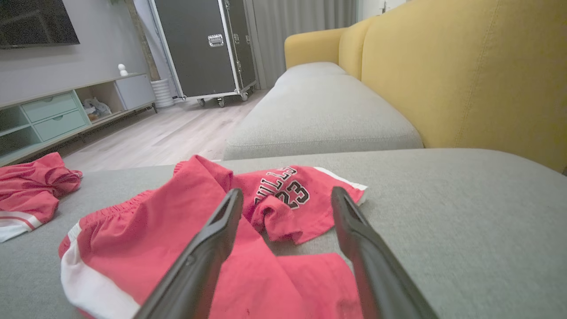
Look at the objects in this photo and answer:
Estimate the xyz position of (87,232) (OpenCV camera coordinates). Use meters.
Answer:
(-0.186, 0.052, 0.201)

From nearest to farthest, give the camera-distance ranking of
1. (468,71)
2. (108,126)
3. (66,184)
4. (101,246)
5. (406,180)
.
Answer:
(101,246), (406,180), (66,184), (468,71), (108,126)

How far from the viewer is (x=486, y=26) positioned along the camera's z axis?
15.40 inches

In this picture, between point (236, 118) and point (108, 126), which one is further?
point (108, 126)

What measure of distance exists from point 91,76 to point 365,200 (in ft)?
10.261

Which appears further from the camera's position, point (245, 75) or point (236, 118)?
point (245, 75)

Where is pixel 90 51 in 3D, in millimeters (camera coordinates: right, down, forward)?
(-2062, -1341, 2219)

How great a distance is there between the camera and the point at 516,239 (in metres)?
0.197

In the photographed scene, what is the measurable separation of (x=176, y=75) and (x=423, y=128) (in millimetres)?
2653

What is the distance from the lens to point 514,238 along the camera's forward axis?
0.199 m

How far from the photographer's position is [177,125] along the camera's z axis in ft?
7.050

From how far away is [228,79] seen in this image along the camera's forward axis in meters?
2.421

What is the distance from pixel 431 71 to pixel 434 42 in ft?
0.235

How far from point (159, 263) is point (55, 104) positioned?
233.5 cm

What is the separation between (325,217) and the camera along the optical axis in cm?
23.3

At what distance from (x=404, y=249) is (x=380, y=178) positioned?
129 millimetres

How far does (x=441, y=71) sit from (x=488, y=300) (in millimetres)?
543

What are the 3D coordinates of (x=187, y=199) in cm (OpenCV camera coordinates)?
(-8.9, 2.0, 20.1)

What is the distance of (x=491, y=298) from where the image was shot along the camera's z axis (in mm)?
157

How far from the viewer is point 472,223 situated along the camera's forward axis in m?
0.220

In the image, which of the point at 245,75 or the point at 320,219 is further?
the point at 245,75

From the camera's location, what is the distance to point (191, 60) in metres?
2.351

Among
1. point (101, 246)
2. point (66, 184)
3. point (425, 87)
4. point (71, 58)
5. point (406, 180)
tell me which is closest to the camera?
point (101, 246)
